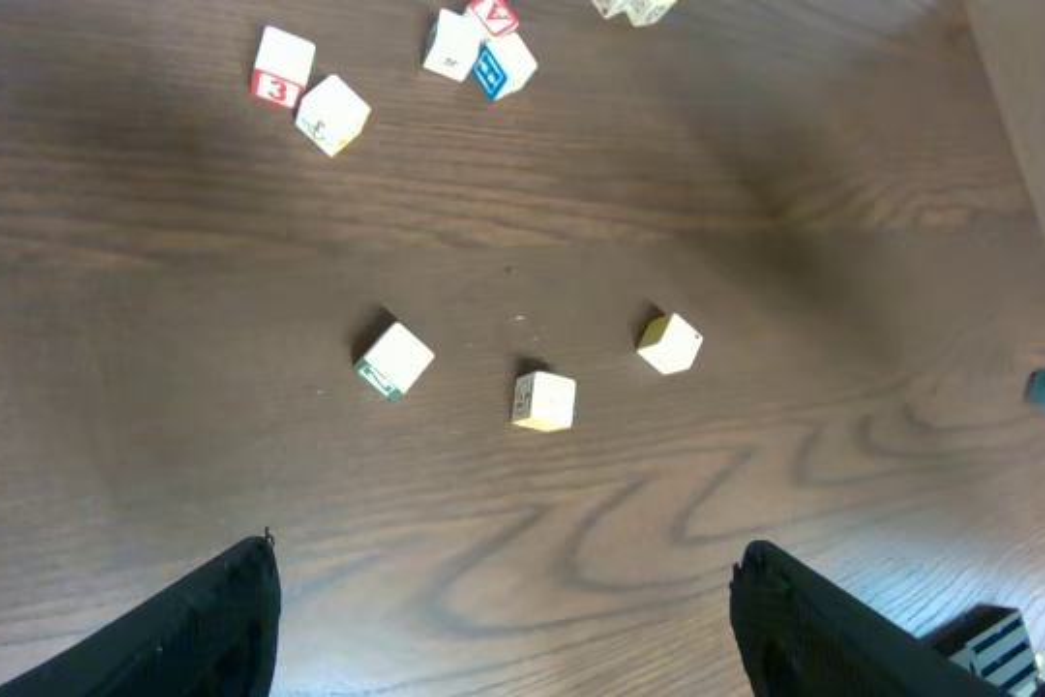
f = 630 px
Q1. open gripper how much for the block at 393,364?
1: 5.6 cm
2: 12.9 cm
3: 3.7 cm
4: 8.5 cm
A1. 3

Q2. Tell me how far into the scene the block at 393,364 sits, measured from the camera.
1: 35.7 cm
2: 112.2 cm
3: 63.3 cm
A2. 1

